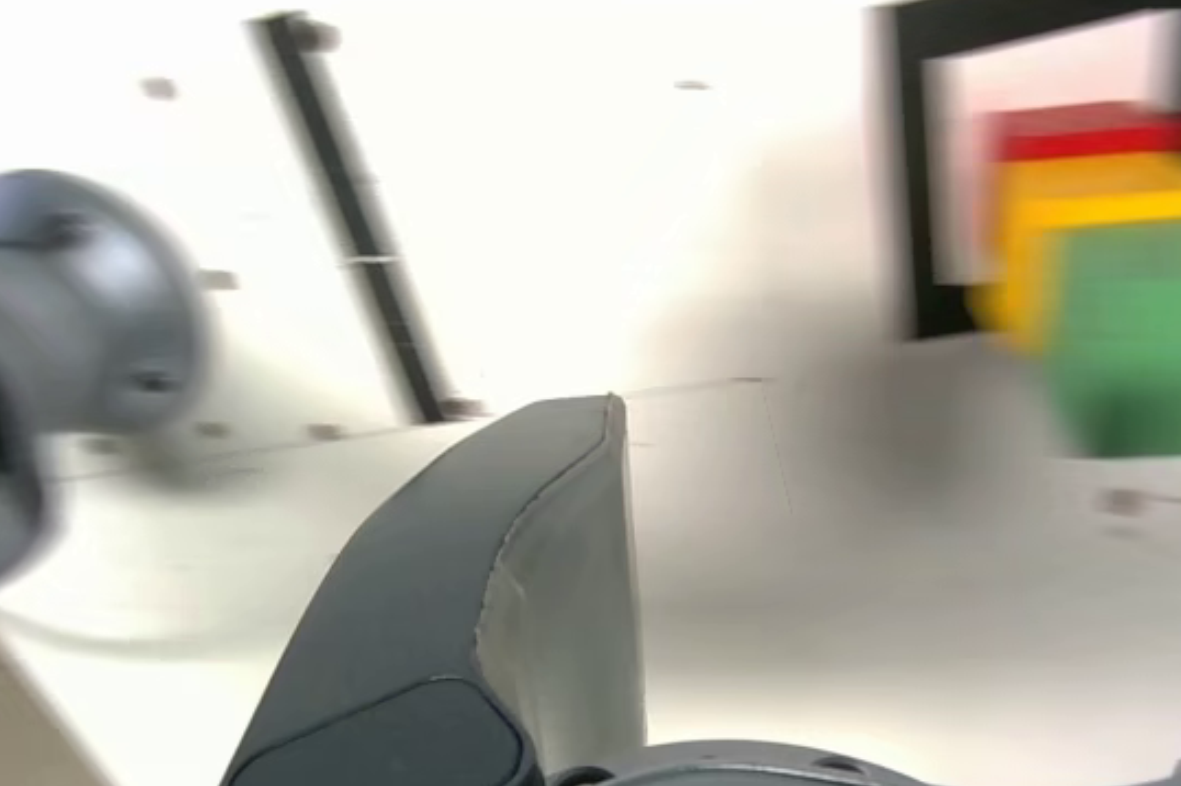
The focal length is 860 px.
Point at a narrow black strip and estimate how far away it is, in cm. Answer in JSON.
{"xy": [301, 75], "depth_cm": 28.0}
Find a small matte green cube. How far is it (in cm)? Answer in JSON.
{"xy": [1175, 352], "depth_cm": 16.5}
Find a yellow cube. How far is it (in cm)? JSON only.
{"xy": [1056, 196], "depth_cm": 20.0}
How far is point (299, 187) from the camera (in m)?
0.300
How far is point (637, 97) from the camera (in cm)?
26.9
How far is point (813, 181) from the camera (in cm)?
27.5
